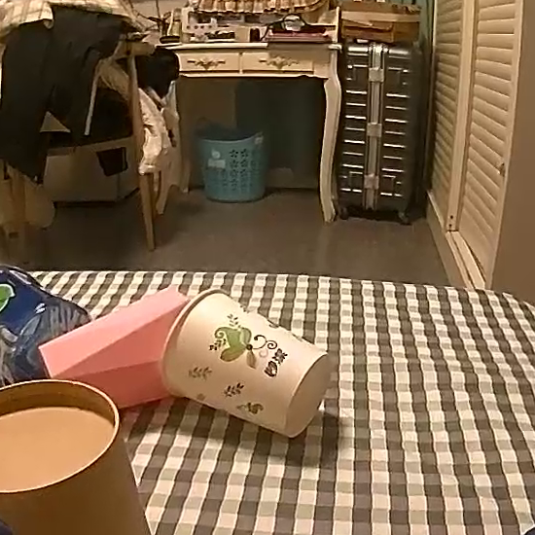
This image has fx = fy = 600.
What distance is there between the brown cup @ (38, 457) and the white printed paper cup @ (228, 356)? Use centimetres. Somewhere around 14.2 cm.
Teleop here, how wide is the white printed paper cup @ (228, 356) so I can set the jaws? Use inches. Probably around 2.2 in.
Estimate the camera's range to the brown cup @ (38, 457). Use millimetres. Somewhere near 204 mm.
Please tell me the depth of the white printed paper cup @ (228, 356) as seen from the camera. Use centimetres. About 32.8 cm.
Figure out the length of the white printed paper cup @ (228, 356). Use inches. Probably 3.7 in.
